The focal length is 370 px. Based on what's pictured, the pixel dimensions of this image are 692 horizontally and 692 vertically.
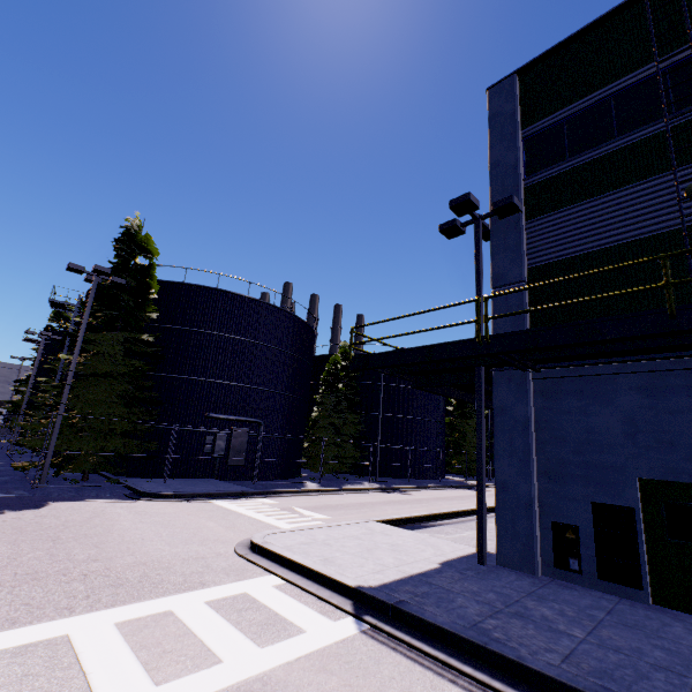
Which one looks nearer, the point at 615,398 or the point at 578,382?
the point at 615,398

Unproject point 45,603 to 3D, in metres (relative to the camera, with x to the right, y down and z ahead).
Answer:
(-4.86, 4.18, 5.90)

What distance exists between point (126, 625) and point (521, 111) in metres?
16.2

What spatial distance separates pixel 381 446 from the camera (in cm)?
3636

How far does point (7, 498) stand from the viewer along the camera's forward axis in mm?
13413

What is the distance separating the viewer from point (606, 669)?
4793 millimetres

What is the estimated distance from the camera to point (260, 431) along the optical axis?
24.4 m

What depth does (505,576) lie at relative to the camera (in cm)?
830

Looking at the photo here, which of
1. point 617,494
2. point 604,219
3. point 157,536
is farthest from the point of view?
point 157,536

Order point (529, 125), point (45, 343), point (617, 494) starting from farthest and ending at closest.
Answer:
1. point (45, 343)
2. point (529, 125)
3. point (617, 494)

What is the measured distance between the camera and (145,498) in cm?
1518

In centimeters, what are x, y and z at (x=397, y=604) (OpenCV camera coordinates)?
(87, 444, 623)

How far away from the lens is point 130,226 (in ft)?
69.6

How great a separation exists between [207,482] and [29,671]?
55.5 ft

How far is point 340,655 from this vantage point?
5.10 m

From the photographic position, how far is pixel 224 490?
17626mm

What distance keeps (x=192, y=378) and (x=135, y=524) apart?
41.4 ft

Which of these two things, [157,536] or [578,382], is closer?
[578,382]

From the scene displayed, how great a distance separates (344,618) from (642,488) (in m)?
6.76

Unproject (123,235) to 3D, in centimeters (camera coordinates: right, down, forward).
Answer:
(-1254, -617, 2094)

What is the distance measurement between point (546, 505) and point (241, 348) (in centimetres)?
2022

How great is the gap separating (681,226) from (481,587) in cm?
903

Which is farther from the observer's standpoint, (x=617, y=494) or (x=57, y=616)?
(x=617, y=494)
